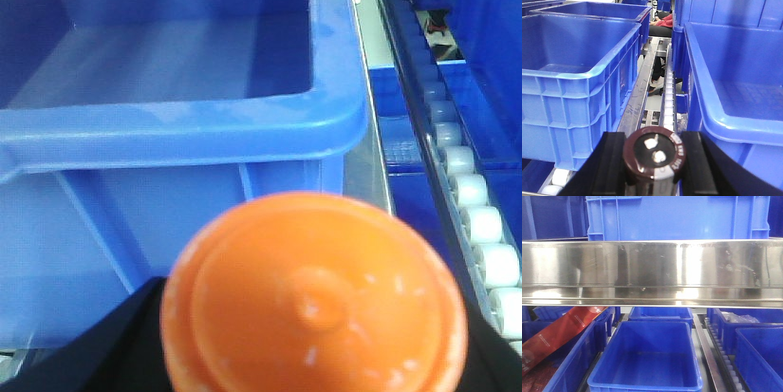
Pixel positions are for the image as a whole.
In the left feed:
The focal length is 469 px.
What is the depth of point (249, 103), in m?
0.159
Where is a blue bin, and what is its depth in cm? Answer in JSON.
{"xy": [190, 117], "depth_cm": 15.7}
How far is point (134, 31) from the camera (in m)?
0.562
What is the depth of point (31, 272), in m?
0.222
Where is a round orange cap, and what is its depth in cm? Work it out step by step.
Location: (313, 298)
Edge pixels: (161, 306), (463, 306)
Apparent size = 463 - 161 = 302 px
Physical size ≈ 5.0 cm
Distance = focal length * physical size / apparent size = 469 * 5.0 / 302 = 7.8 cm
